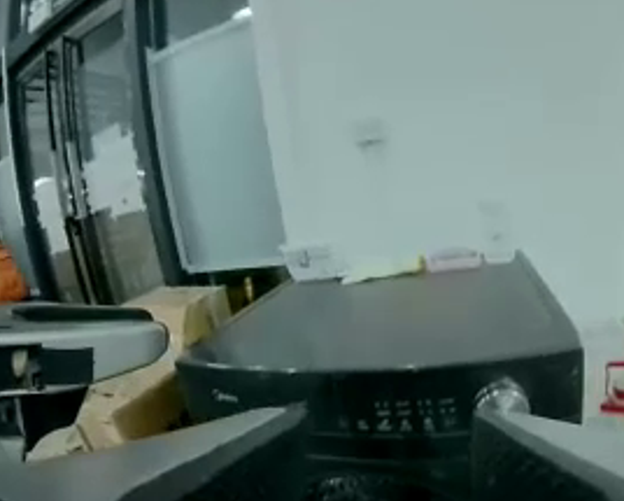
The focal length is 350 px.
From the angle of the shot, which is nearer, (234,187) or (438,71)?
(438,71)

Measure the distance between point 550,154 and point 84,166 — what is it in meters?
2.671

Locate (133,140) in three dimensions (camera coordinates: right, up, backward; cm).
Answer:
(-104.4, 61.5, -195.8)

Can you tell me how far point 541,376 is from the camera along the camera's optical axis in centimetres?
33.1

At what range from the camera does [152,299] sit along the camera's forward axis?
5.695 ft

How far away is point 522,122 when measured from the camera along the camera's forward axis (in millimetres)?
931

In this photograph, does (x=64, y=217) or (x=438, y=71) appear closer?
(x=438, y=71)

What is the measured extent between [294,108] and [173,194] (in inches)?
41.89

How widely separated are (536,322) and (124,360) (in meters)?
0.445

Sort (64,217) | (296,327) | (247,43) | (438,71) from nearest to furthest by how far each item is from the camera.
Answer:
(296,327)
(438,71)
(247,43)
(64,217)

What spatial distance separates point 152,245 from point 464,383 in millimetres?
2106

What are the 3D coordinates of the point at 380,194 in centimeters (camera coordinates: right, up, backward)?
(23.2, 19.3, -118.1)

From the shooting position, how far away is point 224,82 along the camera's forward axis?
1.696 metres

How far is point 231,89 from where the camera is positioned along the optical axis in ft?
5.533

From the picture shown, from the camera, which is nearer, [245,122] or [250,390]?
[250,390]

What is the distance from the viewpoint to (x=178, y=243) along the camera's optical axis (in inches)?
80.54

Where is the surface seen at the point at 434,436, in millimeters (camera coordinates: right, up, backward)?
(143, -234, -388)

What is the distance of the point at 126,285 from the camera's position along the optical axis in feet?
7.695

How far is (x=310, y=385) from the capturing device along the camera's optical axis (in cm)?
44.3

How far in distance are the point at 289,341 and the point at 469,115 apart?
901mm

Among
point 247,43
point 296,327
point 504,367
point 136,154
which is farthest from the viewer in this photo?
point 136,154

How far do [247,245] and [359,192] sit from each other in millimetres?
842

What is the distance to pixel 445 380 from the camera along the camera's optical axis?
0.372 m
